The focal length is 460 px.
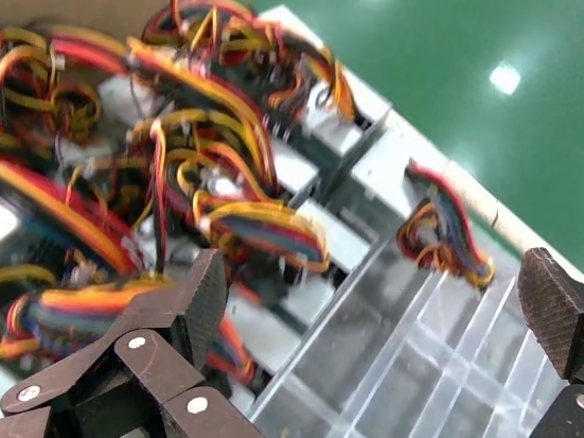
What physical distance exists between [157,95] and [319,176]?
13.8 centimetres

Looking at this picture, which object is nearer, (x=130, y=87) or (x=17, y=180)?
(x=17, y=180)

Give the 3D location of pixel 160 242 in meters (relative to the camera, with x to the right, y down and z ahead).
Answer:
(-0.078, 0.014, 0.285)

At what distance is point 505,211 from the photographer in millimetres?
496

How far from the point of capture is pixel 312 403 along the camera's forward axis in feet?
1.43

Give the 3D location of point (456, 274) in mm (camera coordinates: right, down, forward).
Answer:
(161, 54, 438)

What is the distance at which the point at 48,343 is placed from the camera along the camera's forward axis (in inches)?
9.66

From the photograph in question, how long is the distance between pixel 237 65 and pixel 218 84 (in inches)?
1.87

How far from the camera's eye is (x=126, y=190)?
0.33 meters

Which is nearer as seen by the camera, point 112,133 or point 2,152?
point 2,152

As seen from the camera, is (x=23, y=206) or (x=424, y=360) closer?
(x=23, y=206)

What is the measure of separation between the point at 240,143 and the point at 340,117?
118 millimetres

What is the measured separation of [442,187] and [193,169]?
0.657ft

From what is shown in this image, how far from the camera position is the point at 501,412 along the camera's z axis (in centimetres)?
46.4

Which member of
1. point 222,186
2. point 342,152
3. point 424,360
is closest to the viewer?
point 222,186

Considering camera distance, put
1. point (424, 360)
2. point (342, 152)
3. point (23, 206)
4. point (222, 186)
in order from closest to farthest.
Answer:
point (23, 206) < point (222, 186) < point (342, 152) < point (424, 360)

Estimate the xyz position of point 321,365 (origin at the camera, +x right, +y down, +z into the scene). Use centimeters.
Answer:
(3.0, 14.5, 45.3)

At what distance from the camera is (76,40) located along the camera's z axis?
32.6cm

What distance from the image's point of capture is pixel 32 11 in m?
0.35

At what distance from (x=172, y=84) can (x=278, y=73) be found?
0.308 feet

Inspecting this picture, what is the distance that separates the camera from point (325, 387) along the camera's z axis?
1.461ft

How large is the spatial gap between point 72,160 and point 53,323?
0.11 m

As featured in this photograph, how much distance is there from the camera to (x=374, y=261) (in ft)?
1.65
